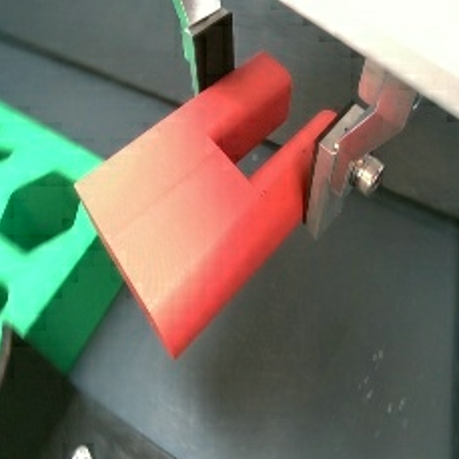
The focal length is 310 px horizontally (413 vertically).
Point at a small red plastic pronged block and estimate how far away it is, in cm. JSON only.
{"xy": [183, 225], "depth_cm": 11.5}
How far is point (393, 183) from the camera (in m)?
0.26
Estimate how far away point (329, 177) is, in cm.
11.3
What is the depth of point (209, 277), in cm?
11.1
